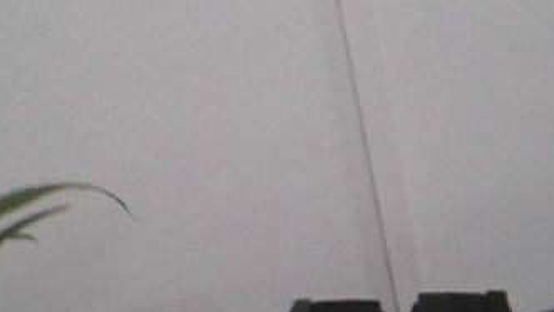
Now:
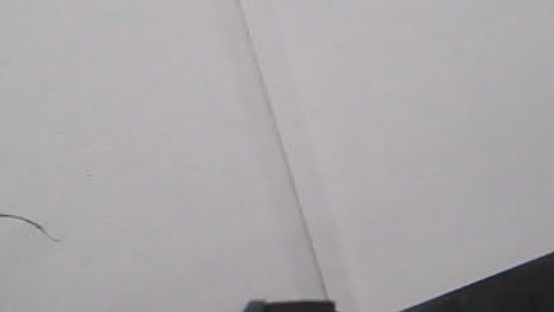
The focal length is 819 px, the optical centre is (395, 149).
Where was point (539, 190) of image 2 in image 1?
out of view
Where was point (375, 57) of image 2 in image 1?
[472, 65]
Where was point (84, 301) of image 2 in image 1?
[157, 281]
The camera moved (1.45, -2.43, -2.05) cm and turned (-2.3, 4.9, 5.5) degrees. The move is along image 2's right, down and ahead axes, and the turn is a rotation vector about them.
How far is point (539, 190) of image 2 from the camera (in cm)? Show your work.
Same point in image 1: out of view, so can't triangulate
Depth by eye ≈ 85.8 cm
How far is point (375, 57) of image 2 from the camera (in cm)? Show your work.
Same point in image 1: (472, 65)
Lens distortion: small
With the camera's turn undone = (472, 65) rotated by (2.3, -4.9, -5.5) degrees = (392, 28)
Shift in y = 28 - 57 = -29 px
Pixels from centre = 28 - 149 = -121 px
Depth = (focal length * move down - pixels from centre * move ahead) / shift = (819 * (-2.43) - (-121) * (-2.05)) / (-29) = (-1990.17 - 248.05) / (-29) = -2238.22 / (-29) = 77.2 cm
